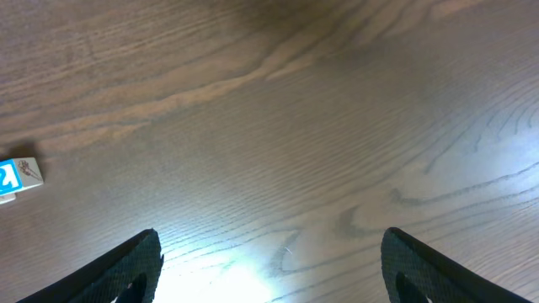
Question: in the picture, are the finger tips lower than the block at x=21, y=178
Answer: yes

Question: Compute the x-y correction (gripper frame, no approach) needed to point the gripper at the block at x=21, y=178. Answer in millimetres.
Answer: 235 millimetres to the left, 60 millimetres down

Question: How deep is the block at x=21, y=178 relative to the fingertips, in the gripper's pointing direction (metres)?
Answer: 0.150 metres

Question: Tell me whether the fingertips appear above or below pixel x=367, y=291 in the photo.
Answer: above

